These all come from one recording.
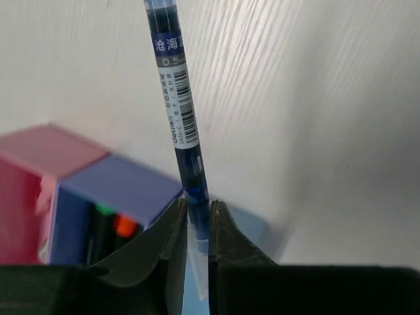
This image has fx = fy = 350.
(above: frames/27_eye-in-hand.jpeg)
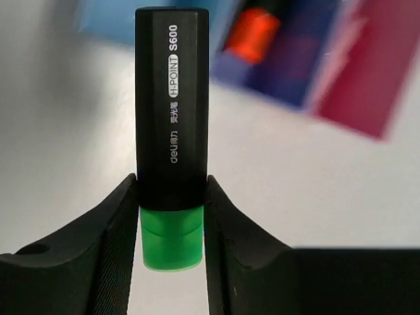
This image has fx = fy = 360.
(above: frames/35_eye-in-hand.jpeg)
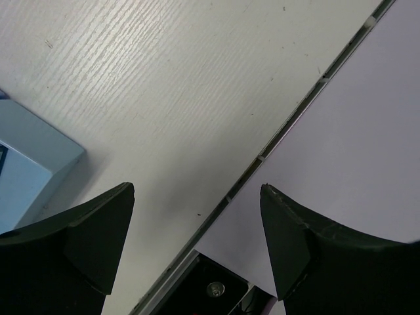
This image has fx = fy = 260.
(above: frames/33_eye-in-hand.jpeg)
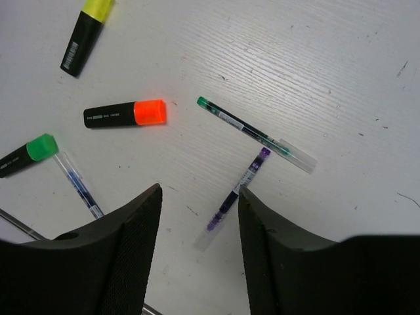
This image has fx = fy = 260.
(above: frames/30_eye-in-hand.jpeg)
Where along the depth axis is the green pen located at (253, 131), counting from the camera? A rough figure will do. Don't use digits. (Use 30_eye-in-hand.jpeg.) twenty-seven centimetres
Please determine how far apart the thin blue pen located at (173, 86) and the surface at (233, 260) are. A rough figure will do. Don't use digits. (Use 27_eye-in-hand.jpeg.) seven centimetres
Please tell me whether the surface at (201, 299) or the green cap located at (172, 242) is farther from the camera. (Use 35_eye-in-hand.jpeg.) the surface at (201, 299)
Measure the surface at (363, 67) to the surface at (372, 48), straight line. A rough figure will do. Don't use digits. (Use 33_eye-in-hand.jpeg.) two centimetres
